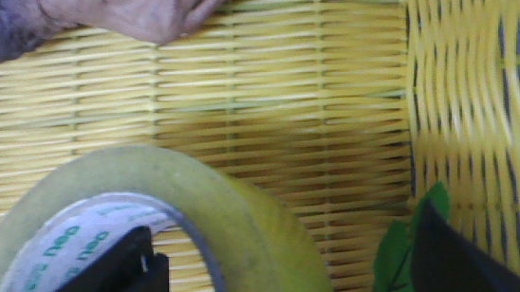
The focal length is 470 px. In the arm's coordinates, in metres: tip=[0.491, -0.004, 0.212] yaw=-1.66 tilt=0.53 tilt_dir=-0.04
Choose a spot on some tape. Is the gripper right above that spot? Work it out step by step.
Tape: pixel (259, 254)
Where the gripper would land: (289, 253)
Error right in the image: about -0.007 m
Error up in the image: about 0.000 m
Image right, in the arm's axes = (cos(yaw), sin(yaw)) = (cos(-1.66), sin(-1.66)) = (-0.089, -0.996)
Image up, in the arm's axes = (-sin(yaw), cos(yaw)) = (0.996, -0.089)
Move = error right * image right + error up * image up = -0.007 * (-0.089, -0.996) + 0.000 * (0.996, -0.089) = (0.001, 0.007) m
Goal = tip + move = (0.491, -0.004) + (0.001, 0.007) = (0.492, 0.003) m
Length of the move = sqrt(0.001^2 + 0.007^2) = 0.007 m
Lined up (within 0.02 m)? 0.007 < 0.02, so yes
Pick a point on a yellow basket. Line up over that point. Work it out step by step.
Yellow basket: pixel (386, 76)
Where the gripper would land: (289, 253)
Error right in the image: about 0.042 m
Error up in the image: about 0.068 m
Image right, in the arm's axes = (cos(yaw), sin(yaw)) = (cos(-1.66), sin(-1.66)) = (-0.089, -0.996)
Image up, in the arm's axes = (-sin(yaw), cos(yaw)) = (0.996, -0.089)
Move = error right * image right + error up * image up = 0.042 * (-0.089, -0.996) + 0.068 * (0.996, -0.089) = (0.064, -0.048) m
Goal = tip + move = (0.491, -0.004) + (0.064, -0.048) = (0.555, -0.052) m
Length of the move = sqrt(0.064^2 + (-0.048)^2) = 0.080 m
Lined up already (within 0.02 m)? 0.080 >= 0.02, so no
